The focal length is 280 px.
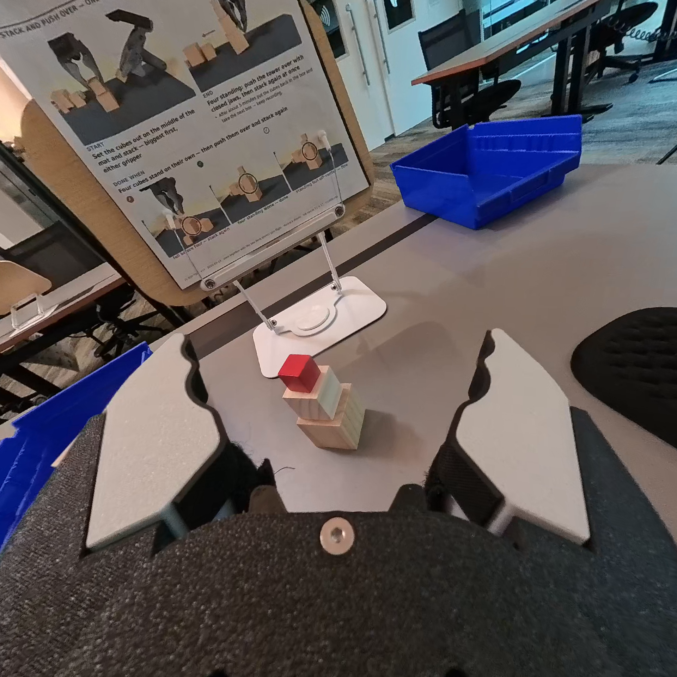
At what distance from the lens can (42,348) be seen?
156.4 cm

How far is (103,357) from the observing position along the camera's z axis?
245.7 cm

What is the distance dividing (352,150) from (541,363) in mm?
339

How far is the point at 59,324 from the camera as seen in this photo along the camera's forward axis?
1.564 meters

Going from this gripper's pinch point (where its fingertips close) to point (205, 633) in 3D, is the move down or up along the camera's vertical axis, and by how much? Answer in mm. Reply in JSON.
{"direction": "down", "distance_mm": 50}

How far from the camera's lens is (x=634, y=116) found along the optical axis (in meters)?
2.082

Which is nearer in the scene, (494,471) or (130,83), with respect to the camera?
(494,471)

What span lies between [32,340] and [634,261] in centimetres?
256.9

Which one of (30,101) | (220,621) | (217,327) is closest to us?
(220,621)

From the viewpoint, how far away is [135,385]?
0.089 metres

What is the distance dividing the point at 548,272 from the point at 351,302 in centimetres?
28.4

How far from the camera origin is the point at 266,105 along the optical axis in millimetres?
327

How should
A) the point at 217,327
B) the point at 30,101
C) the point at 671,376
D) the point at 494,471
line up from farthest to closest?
the point at 217,327
the point at 30,101
the point at 671,376
the point at 494,471

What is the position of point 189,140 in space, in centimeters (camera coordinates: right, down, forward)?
(-16.6, -22.1, 31.7)

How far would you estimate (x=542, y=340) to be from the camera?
12.29 inches

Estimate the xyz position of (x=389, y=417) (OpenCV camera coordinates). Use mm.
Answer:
(56, 88, 315)

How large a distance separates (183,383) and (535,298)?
404 millimetres

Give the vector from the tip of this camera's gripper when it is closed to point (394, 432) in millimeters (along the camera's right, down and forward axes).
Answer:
(59, 108, 155)

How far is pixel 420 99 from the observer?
447.1 centimetres

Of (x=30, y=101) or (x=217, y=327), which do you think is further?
(x=217, y=327)

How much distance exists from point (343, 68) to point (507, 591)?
536.9cm

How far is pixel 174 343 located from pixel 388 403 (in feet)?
0.851

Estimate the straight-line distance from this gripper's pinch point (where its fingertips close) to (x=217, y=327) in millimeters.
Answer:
549

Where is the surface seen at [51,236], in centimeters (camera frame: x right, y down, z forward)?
(-219.1, -78.2, 216.9)

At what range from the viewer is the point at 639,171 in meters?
0.463

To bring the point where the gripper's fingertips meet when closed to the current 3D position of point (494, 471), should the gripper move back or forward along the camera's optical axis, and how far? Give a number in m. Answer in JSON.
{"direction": "back", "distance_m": 0.081}

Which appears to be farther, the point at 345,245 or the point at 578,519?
the point at 345,245
